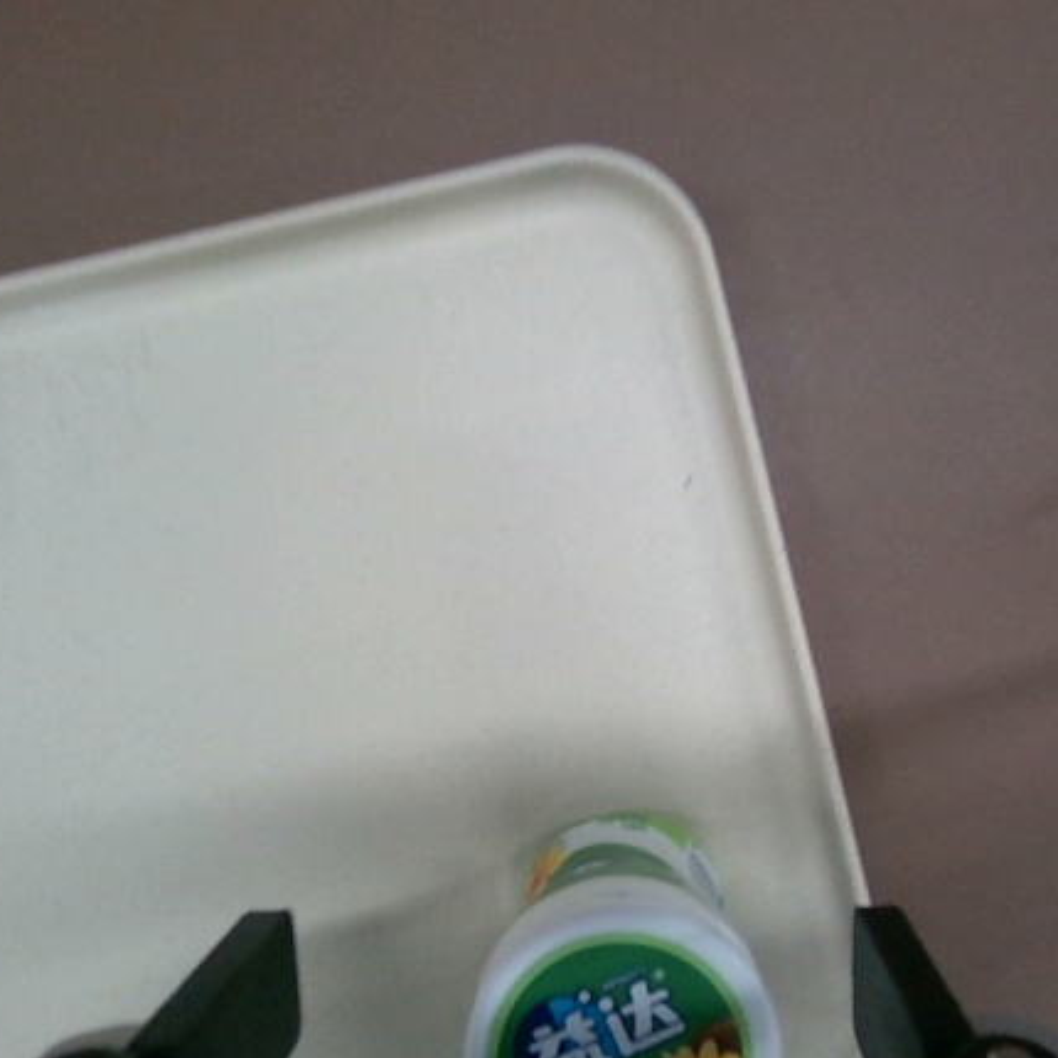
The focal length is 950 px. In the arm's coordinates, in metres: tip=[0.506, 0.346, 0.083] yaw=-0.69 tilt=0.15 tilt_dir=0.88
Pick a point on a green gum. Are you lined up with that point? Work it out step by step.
Green gum: pixel (621, 1034)
Going straight down, the gripper lands at: (586, 903)
Gap right in the picture ~ 0.005 m
Gap up in the picture ~ -0.022 m
Picture right, in the arm's axes = (cos(yaw), sin(yaw)) = (cos(-0.69), sin(-0.69)) = (0.771, -0.637)
Picture up, in the arm's axes = (-sin(yaw), cos(yaw)) = (0.637, 0.771)
Move = gap right * picture right + gap up * picture up = 0.005 * (0.771, -0.637) + (-0.022) * (0.637, 0.771) = (-0.010, -0.020) m
New position = tip + move = (0.506, 0.346) + (-0.010, -0.020) = (0.496, 0.326) m
Distance to move = sqrt((-0.010)**2 + (-0.020)**2) = 0.022 m
Lined up (within 0.02 m)? 0.022 >= 0.02, so no
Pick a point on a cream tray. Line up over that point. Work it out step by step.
Cream tray: pixel (289, 493)
Going straight down, the gripper lands at: (586, 903)
Gap right in the picture ~ -0.081 m
Gap up in the picture ~ 0.082 m
Picture right, in the arm's axes = (cos(yaw), sin(yaw)) = (cos(-0.69), sin(-0.69)) = (0.771, -0.637)
Picture up, in the arm's axes = (-sin(yaw), cos(yaw)) = (0.637, 0.771)
Move = gap right * picture right + gap up * picture up = -0.081 * (0.771, -0.637) + 0.082 * (0.637, 0.771) = (-0.010, 0.115) m
New position = tip + move = (0.506, 0.346) + (-0.010, 0.115) = (0.496, 0.461) m
Distance to move = sqrt((-0.010)**2 + 0.115**2) = 0.115 m
Lined up to begin with (within 0.02 m)? 0.115 >= 0.02, so no
